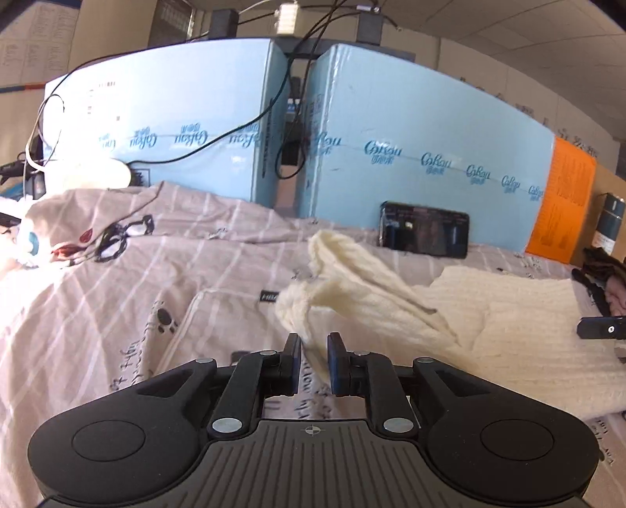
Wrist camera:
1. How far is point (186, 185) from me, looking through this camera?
38.1 cm
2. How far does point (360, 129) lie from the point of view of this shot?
34.3 cm
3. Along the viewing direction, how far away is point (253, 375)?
8.3 cm
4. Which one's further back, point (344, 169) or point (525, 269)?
Point (525, 269)
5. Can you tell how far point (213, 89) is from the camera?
31.8 cm
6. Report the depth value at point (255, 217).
37.3 cm
